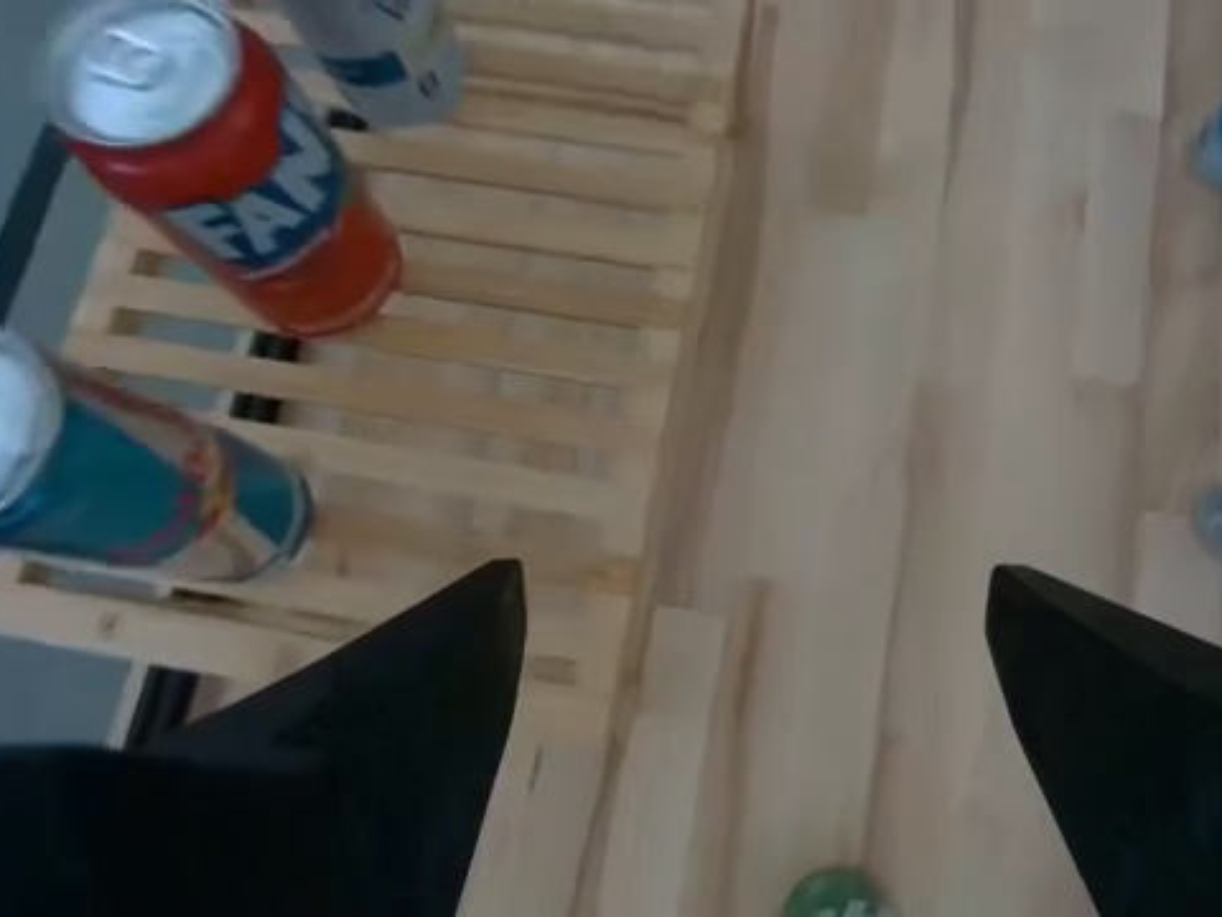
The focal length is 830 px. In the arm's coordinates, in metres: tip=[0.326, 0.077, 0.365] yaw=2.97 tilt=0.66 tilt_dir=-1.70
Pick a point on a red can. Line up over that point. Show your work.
Red can: pixel (192, 123)
Going straight down, the gripper lands at: (748, 702)
Gap right in the picture ≈ -0.152 m
Gap up in the picture ≈ 0.142 m
Picture right, in the arm's axes = (cos(yaw), sin(yaw)) = (cos(2.97), sin(2.97)) = (-0.985, 0.171)
Picture up, in the arm's axes = (-sin(yaw), cos(yaw)) = (-0.171, -0.985)
Move = gap right × picture right + gap up × picture up = -0.152 × (-0.985, 0.171) + 0.142 × (-0.171, -0.985) = (0.125, -0.166) m
Goal = tip + move = (0.326, 0.077) + (0.125, -0.166) = (0.451, -0.089) m
Length of the move = √(0.125² + (-0.166)²) = 0.208 m
Lined up to begin with (within 0.02 m)? 0.208 ≥ 0.02, so no
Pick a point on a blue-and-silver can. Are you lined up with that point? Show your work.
Blue-and-silver can: pixel (44, 462)
Going straight down, the gripper lands at: (748, 702)
Gap right in the picture ≈ -0.165 m
Gap up in the picture ≈ 0.043 m
Picture right, in the arm's axes = (cos(yaw), sin(yaw)) = (cos(2.97), sin(2.97)) = (-0.985, 0.171)
Picture up, in the arm's axes = (-sin(yaw), cos(yaw)) = (-0.171, -0.985)
Move = gap right × picture right + gap up × picture up = -0.165 × (-0.985, 0.171) + 0.043 × (-0.171, -0.985) = (0.155, -0.071) m
Goal = tip + move = (0.326, 0.077) + (0.155, -0.071) = (0.481, 0.006) m
Length of the move = √(0.155² + (-0.071)²) = 0.170 m
Lined up (within 0.02 m)? 0.170 ≥ 0.02, so no
